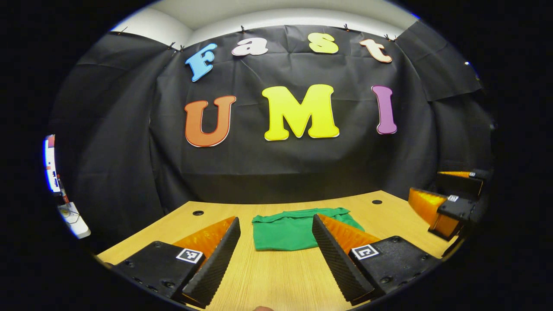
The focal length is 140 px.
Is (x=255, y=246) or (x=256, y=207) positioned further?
(x=256, y=207)

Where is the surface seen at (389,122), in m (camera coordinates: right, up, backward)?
(0.562, 0.196, -0.488)

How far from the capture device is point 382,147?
541 mm

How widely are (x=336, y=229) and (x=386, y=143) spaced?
27.08 inches

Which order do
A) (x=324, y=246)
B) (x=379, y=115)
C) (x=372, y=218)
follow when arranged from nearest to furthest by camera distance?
(x=324, y=246)
(x=372, y=218)
(x=379, y=115)

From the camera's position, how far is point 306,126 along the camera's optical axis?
0.595 m

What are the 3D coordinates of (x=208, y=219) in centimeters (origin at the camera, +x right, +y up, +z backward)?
(-26.5, -27.7, -43.6)

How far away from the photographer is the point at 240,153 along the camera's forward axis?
1.994ft

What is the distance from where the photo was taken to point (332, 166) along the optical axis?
1.934 feet

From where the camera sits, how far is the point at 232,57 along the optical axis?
581 mm

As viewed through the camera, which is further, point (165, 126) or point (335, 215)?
point (165, 126)

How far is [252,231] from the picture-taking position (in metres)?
0.380

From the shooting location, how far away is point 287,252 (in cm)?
26.5

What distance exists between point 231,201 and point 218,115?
49.3 centimetres

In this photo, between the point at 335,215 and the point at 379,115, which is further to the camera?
the point at 379,115

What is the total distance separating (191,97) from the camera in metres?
0.601

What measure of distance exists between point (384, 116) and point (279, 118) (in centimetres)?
53.6

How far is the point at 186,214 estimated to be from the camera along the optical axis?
1.475 ft

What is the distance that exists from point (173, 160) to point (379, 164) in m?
1.086

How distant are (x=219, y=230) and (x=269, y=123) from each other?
56.7 centimetres

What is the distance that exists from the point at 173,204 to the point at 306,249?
2.492 ft

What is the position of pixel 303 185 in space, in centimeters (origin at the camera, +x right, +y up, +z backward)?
(12.5, -14.8, -61.0)

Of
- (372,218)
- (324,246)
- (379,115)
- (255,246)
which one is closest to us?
(324,246)
